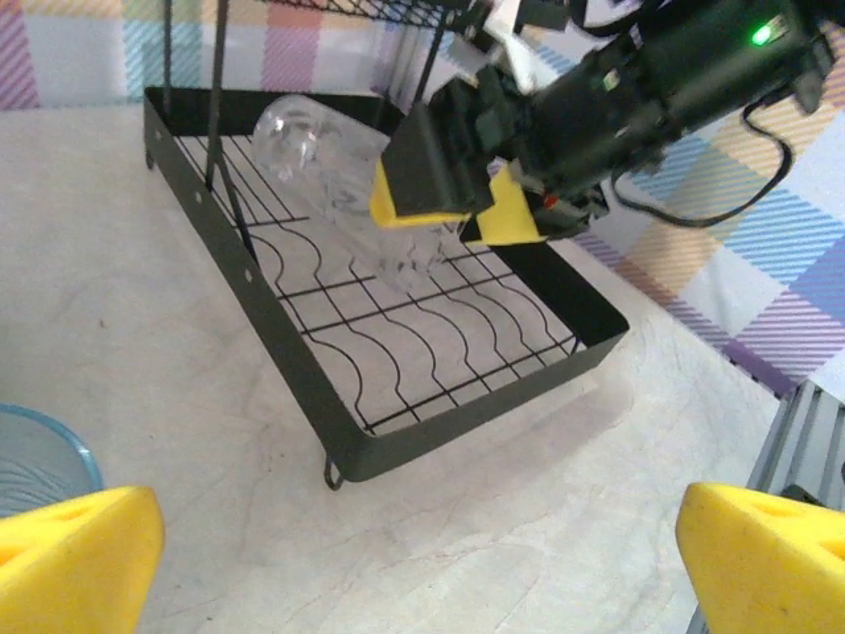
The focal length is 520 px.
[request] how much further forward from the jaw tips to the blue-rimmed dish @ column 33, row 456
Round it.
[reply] 3 in
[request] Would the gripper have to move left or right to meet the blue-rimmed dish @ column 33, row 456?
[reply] left
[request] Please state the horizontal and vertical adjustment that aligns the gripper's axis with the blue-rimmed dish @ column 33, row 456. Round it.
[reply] 5 in left, then 2 in down
